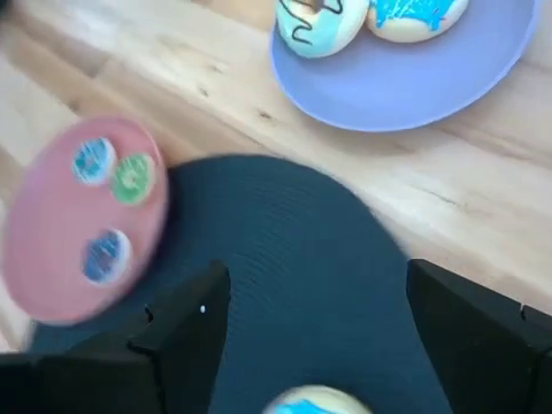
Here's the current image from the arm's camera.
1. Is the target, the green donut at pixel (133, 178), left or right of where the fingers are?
Left
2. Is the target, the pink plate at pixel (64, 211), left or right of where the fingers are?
Left
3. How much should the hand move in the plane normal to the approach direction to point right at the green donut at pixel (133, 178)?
Left by 14.5 centimetres, down by 3.6 centimetres
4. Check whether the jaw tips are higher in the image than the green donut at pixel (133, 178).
No
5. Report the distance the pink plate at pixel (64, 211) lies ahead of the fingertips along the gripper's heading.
25.7 centimetres
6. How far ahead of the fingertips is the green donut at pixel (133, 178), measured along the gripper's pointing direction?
22.8 centimetres
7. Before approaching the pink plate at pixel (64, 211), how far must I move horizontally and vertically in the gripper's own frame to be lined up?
Left by 23.3 centimetres, down by 7.8 centimetres
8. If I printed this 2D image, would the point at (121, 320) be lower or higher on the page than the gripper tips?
Lower
